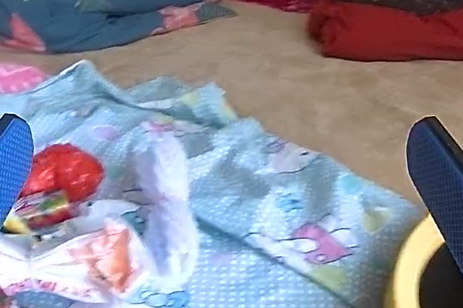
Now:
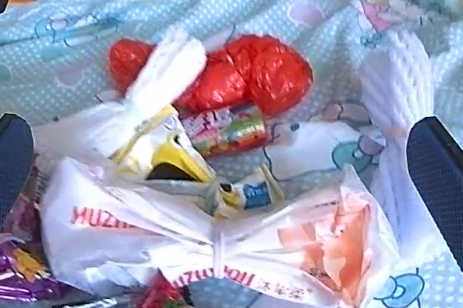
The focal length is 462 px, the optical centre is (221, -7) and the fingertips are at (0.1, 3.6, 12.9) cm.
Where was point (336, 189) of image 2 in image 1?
[107, 224]
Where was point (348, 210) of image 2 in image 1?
[112, 232]
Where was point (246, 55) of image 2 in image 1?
[54, 156]
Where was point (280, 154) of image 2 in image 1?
[79, 222]
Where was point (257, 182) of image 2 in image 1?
[61, 234]
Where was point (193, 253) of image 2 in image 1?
[12, 265]
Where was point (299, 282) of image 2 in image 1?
[87, 284]
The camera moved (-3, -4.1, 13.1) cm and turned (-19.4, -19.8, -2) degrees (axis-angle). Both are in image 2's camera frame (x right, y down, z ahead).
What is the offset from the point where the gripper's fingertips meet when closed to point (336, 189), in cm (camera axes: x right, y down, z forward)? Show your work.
Match in image 1: (107, 224)
Lens distortion: too large to triangulate
Depth ≈ 20.4 cm
Right of the camera ≈ 5.6 cm
Down from the camera ≈ 9.5 cm
From the fingertips = (right, down, depth) - fingertips = (5.6, 9.5, 20.4) - (0.1, 3.6, 12.9) = (5.5, 5.9, 7.5) cm
Would closing now pinch that exact spot? no
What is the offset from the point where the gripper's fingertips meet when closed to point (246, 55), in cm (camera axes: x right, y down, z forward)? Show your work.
Match in image 1: (54, 156)
Lens distortion: too large to triangulate
Depth ≈ 33.4 cm
Right of the camera = (x - centre x) × depth / focal length = (246 - 221) × 33.4 / 462 = 1.8 cm
Down from the camera = (y - centre y) × depth / focal length = (55 - (-7)) × 33.4 / 462 = 4.5 cm
From the fingertips = (right, down, depth) - fingertips = (1.8, 4.5, 33.4) - (0.1, 3.6, 12.9) = (1.7, 0.9, 20.5) cm
Would closing now pinch that exact spot? no
